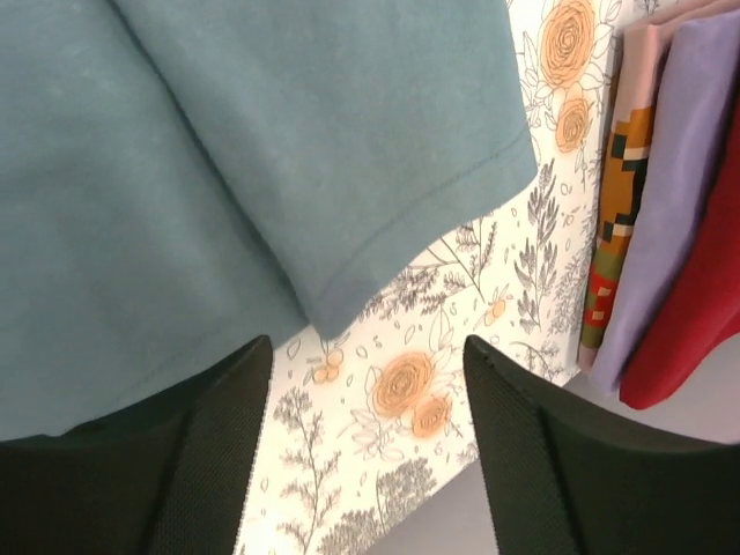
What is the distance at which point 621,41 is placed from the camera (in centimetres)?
22.7

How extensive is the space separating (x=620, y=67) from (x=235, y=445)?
0.256 m

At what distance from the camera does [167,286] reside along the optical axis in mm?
146

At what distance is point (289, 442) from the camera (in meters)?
0.206

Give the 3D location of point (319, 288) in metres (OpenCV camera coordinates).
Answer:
(-0.019, 0.002, 0.167)

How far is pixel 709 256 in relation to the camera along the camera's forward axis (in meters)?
0.232

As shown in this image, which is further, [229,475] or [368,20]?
[368,20]

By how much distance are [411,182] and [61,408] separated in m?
0.145

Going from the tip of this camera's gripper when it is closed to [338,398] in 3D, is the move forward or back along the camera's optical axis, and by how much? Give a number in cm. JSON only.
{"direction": "forward", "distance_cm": 6.3}

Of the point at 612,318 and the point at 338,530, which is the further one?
the point at 612,318

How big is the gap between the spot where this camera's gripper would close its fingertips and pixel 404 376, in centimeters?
9.1

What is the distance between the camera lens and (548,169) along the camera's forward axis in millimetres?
234

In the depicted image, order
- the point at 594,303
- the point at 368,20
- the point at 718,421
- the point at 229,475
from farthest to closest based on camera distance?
the point at 718,421, the point at 594,303, the point at 368,20, the point at 229,475

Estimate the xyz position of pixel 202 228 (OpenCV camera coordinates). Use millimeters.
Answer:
(-54, -17, 145)

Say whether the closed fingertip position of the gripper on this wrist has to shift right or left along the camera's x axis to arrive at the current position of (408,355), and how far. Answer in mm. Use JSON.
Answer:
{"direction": "right", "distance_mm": 21}

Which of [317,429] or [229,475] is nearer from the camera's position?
[229,475]

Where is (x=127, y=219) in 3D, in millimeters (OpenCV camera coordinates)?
(-71, -19, 132)

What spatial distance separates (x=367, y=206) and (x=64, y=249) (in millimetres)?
101

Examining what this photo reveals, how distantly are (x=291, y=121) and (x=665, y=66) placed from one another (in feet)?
0.612

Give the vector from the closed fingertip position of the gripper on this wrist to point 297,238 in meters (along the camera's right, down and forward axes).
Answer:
(-0.024, -0.035, 0.011)

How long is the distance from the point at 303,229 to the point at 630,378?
0.816 feet

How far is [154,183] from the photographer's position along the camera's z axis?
5.20 inches

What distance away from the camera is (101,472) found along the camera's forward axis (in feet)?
0.182

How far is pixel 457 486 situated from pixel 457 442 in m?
0.067

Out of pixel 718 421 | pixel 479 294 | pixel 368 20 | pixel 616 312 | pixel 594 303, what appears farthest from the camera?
pixel 718 421

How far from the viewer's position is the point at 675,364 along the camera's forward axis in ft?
0.880

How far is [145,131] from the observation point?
0.125 meters
